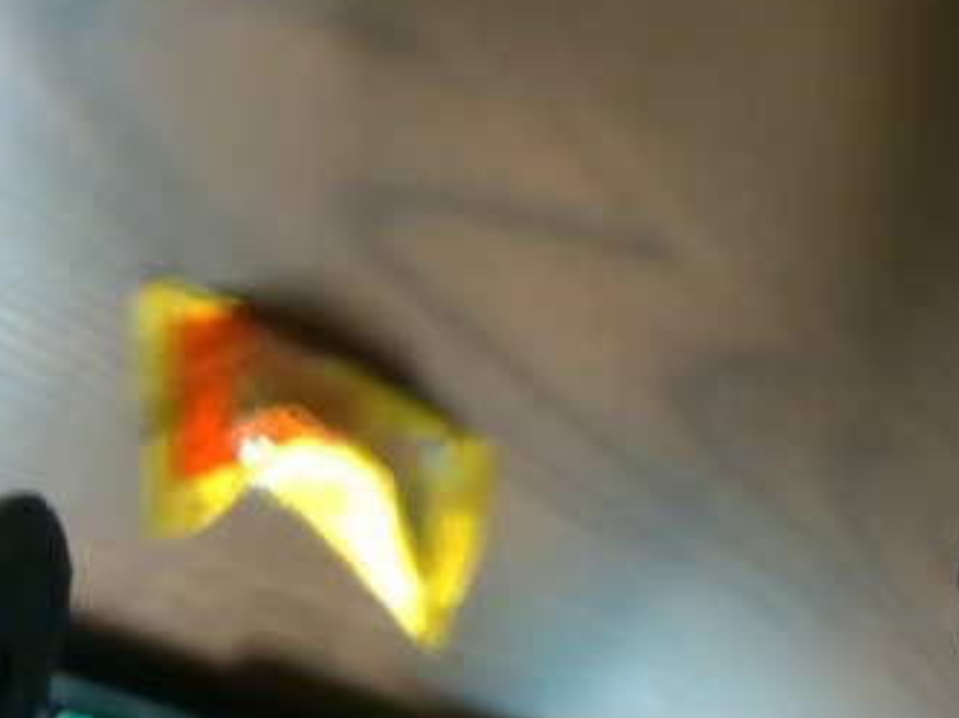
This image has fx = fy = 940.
[request] From the tips of the fingers, how far is it to the yellow packet (centimeters)? No need to be exact. Leave out the unit.
[reply] 16
